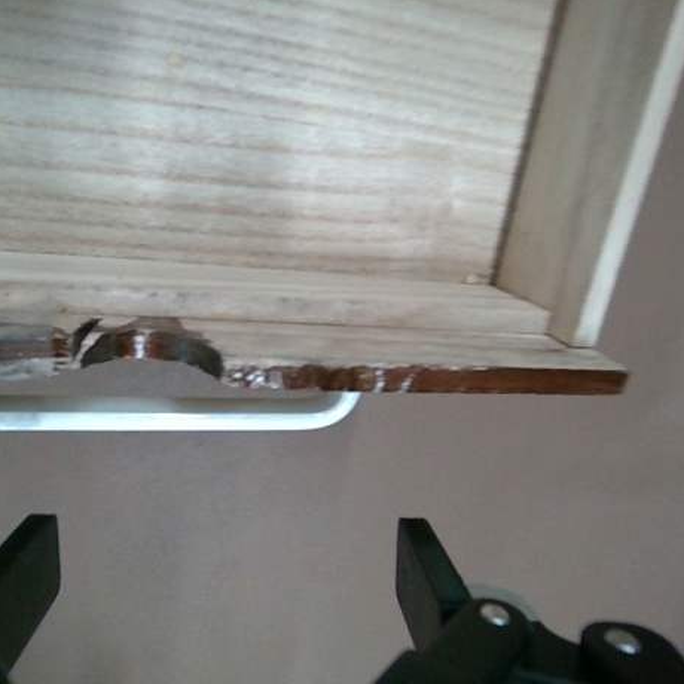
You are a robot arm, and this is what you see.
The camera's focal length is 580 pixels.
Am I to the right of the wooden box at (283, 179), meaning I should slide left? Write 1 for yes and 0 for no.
0
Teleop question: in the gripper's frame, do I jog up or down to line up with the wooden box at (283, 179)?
Up
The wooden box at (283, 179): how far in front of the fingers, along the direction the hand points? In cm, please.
About 6.0 cm
